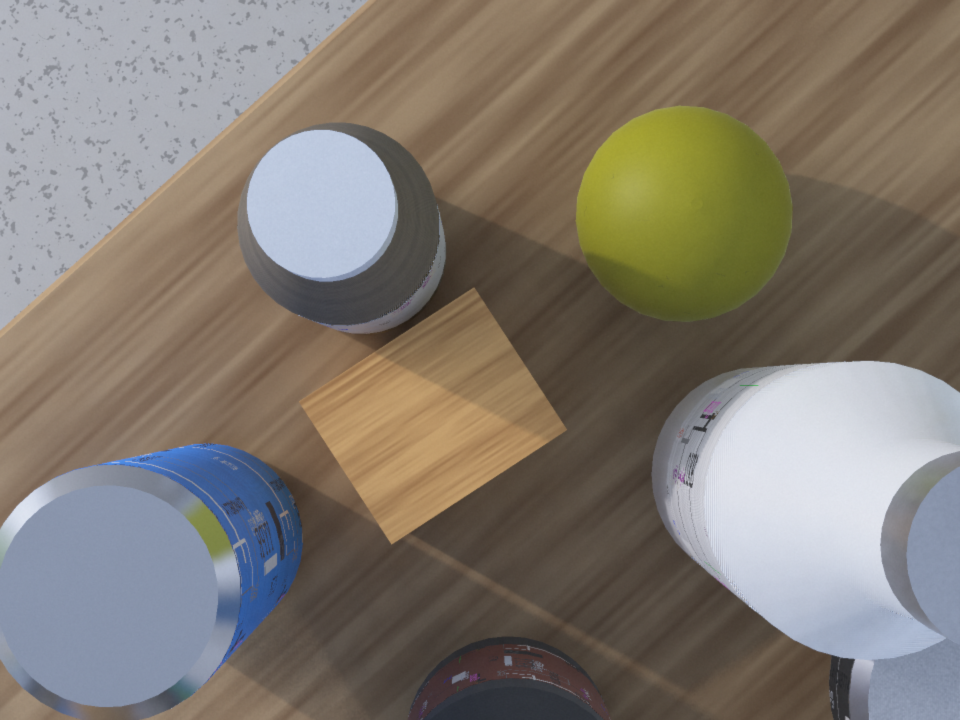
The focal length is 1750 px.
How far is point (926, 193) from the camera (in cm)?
49.1
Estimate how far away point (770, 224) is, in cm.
44.2
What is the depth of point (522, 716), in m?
0.40
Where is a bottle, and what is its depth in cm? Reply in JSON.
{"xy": [343, 229], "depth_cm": 35.4}
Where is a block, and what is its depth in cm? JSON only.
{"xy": [432, 415], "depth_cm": 44.1}
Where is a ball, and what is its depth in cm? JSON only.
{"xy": [684, 214], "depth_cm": 43.4}
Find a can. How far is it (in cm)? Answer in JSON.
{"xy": [142, 577], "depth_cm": 35.5}
